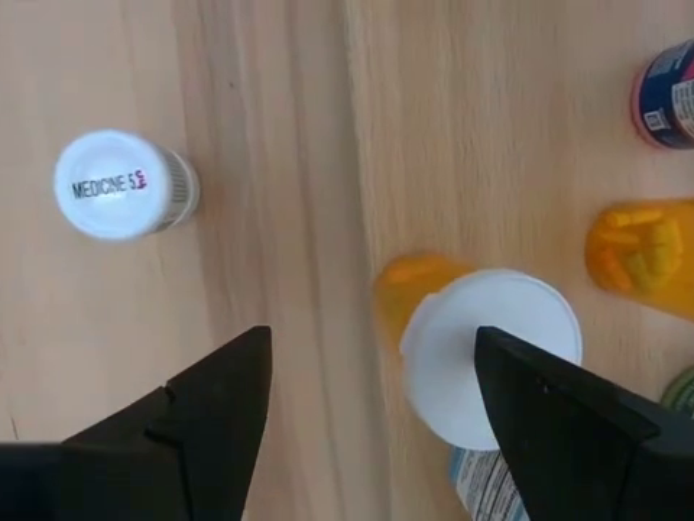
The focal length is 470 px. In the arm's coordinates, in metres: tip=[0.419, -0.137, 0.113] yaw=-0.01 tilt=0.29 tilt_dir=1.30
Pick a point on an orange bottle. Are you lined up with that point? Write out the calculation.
Orange bottle: pixel (453, 359)
Spot straight below the gripper: (340, 282)
Error right in the image ~ 0.017 m
Error up in the image ~ -0.005 m
Image right, in the arm's axes = (cos(yaw), sin(yaw)) = (cos(-0.01), sin(-0.01)) = (1.000, -0.010)
Image up, in the arm's axes = (-sin(yaw), cos(yaw)) = (0.010, 1.000)
Move = error right * image right + error up * image up = 0.017 * (1.000, -0.010) + (-0.005) * (0.010, 1.000) = (0.017, -0.005) m
Target = tip + move = (0.419, -0.137) + (0.017, -0.005) = (0.436, -0.142) m
Distance to move = sqrt(0.017**2 + (-0.005)**2) = 0.018 m
Lined up (within 0.02 m)? 0.018 < 0.02, so yes
